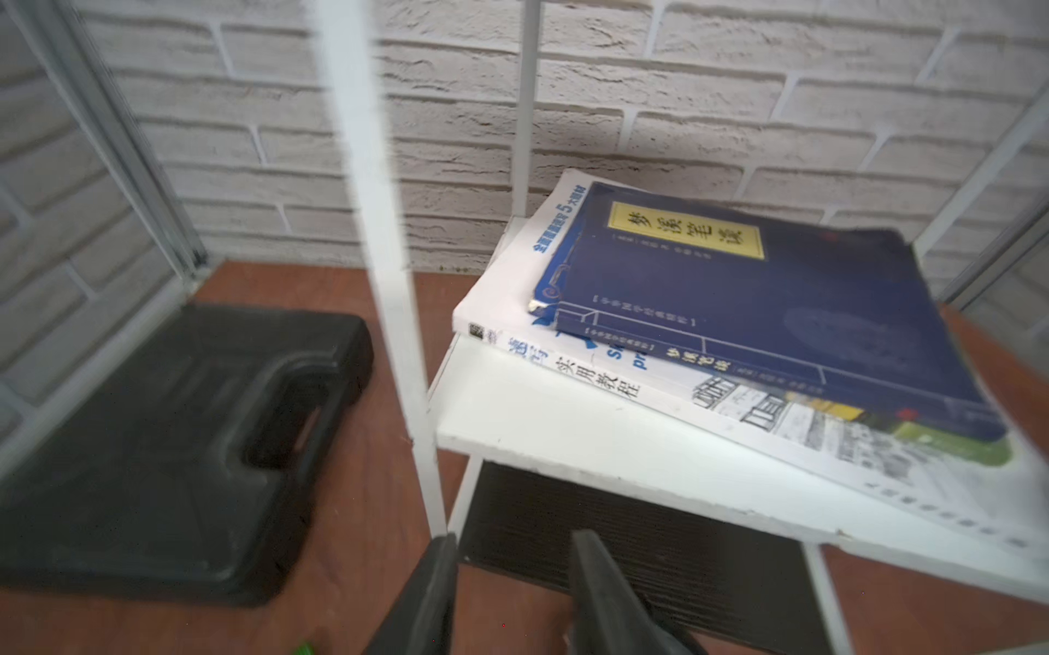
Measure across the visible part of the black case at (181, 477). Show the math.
True size ≈ 24.1 cm
Edges: (172, 599), (195, 305)
Apparent size = √((195 − 172)² + (599 − 305)²) = 295 px
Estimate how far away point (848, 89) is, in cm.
40.4
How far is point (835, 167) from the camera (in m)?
0.451
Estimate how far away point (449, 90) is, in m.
0.419
